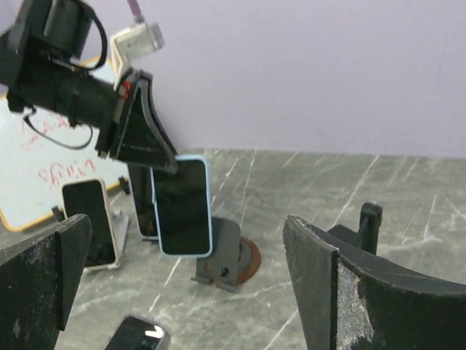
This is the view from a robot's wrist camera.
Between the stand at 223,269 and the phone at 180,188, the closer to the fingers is the phone.
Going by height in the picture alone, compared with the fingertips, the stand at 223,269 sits lower.
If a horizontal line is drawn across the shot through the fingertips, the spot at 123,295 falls below it.
